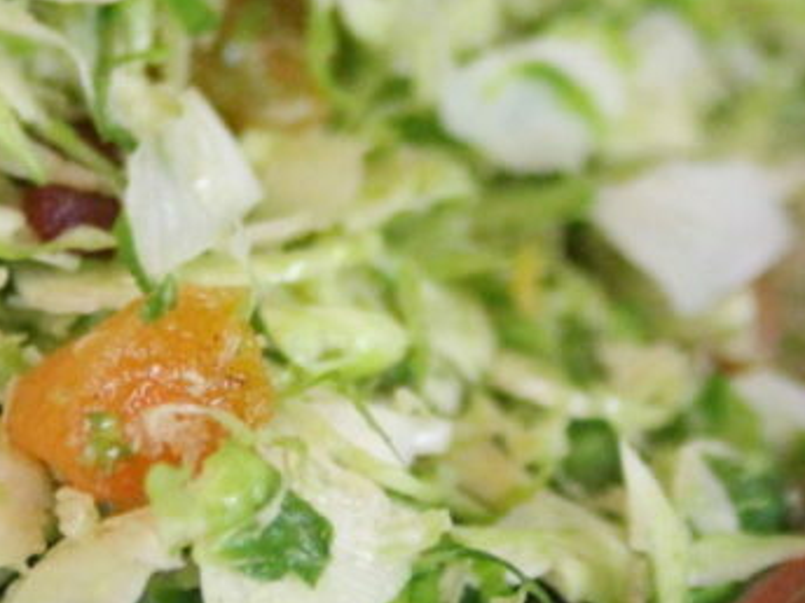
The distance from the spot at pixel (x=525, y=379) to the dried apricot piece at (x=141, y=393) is 2 in.
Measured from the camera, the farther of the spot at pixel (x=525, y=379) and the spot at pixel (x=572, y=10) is the spot at pixel (x=572, y=10).
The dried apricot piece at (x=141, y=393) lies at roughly 9 in from the camera.
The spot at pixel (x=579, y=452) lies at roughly 10 in from the camera.
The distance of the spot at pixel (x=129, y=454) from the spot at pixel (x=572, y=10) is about 4 in.
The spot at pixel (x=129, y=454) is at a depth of 9 in.
